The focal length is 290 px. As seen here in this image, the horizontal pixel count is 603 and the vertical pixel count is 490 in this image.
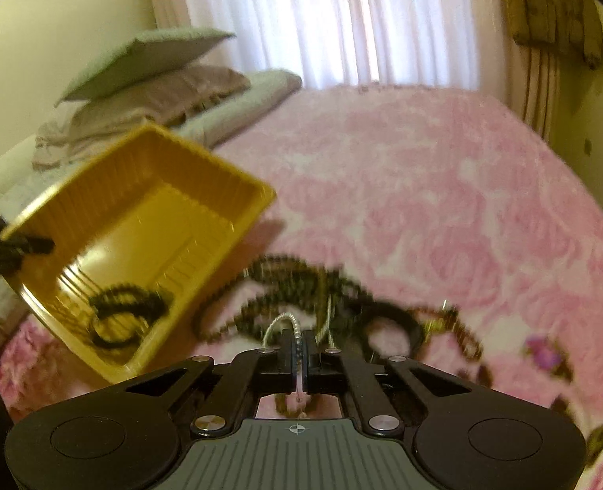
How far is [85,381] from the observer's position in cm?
20.1

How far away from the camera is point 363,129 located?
2.212 ft

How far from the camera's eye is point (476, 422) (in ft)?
0.159

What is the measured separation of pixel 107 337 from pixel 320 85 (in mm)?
1944

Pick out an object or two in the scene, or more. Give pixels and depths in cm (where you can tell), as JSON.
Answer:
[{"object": "dark beads", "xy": [297, 278], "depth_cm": 27.1}, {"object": "pearl strand", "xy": [297, 327]}, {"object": "bed", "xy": [436, 190], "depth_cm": 38.2}]

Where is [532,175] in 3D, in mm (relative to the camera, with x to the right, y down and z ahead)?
(391, -125, 380)

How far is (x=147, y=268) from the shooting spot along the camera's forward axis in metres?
0.294

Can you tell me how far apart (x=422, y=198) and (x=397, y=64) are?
1.591 metres

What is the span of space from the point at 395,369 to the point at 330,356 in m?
0.024

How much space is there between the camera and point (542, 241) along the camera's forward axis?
0.844 feet

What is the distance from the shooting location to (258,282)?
285mm

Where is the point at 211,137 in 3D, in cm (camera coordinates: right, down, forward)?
(-22.0, -26.7, 67.6)

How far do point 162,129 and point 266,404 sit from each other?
13.65 inches

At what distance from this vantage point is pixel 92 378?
0.204 meters

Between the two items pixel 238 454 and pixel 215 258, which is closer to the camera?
pixel 238 454

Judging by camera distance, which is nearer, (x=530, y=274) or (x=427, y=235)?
(x=530, y=274)

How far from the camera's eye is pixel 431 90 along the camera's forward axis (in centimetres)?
98.8

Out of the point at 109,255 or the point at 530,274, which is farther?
the point at 109,255
